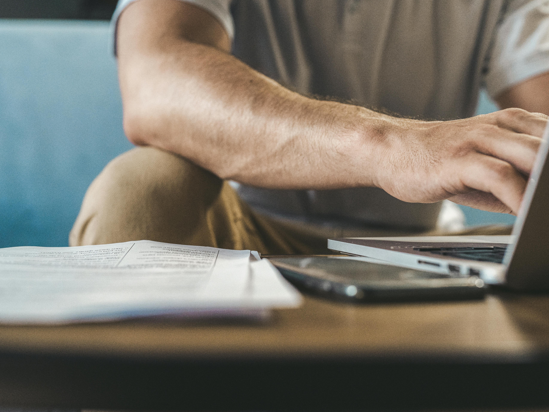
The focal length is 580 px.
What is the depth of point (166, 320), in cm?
35.8
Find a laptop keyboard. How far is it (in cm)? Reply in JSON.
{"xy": [469, 253], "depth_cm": 54.1}
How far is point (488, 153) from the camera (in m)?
0.54
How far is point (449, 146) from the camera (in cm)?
57.0
